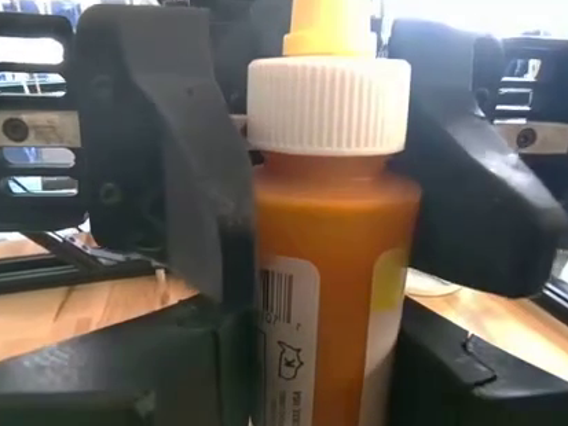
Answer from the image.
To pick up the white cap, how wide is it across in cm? 1.4 cm
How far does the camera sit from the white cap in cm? 6.5 cm
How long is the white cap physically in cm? 2.6 cm
